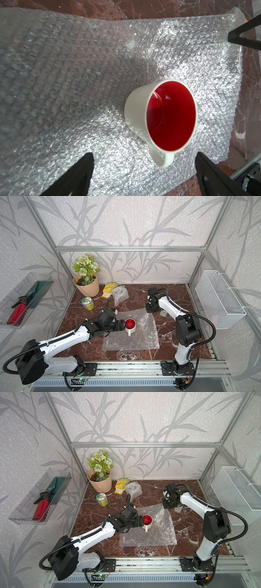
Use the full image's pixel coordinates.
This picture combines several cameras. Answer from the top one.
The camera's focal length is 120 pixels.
Should the hand be moved left or right to match up with the mug at 170,115?
Right.
Depth of the mug at 170,115 from the viewer? Spell it out.
Eight inches.
